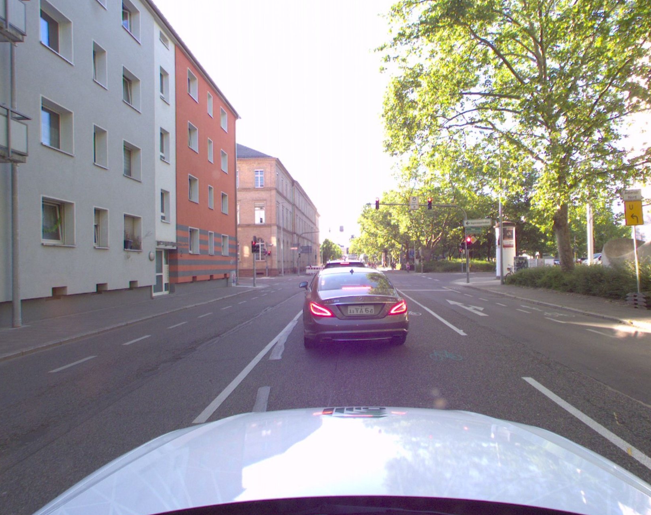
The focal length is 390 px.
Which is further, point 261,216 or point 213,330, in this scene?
point 261,216

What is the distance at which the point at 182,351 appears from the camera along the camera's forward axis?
733 cm

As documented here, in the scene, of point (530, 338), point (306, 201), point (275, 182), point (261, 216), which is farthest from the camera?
point (306, 201)

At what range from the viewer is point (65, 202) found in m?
12.1

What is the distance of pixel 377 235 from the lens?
236ft

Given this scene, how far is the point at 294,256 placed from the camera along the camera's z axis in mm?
57848

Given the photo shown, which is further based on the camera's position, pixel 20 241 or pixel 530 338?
pixel 20 241

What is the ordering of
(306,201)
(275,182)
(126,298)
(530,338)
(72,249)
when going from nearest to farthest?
(530,338) → (72,249) → (126,298) → (275,182) → (306,201)

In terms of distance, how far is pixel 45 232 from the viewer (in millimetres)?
11863

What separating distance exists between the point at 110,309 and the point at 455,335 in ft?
38.1

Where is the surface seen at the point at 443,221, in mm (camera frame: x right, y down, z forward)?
(16383, -4893, 52645)

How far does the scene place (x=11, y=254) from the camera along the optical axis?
401 inches

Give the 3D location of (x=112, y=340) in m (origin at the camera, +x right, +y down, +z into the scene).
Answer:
(-4.60, 1.78, 8.76)

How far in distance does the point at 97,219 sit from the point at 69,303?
3.09 metres

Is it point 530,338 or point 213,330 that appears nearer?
point 530,338

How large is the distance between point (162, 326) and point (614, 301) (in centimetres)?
1409

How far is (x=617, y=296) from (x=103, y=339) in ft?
50.3

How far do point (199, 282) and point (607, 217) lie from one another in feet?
69.3

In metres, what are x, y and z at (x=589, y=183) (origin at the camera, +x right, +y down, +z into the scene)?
(12.70, -3.50, 17.95)

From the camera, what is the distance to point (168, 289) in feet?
62.9

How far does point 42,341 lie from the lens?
28.0ft

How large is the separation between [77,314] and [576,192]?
20.8 meters

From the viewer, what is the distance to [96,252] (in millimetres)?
13328
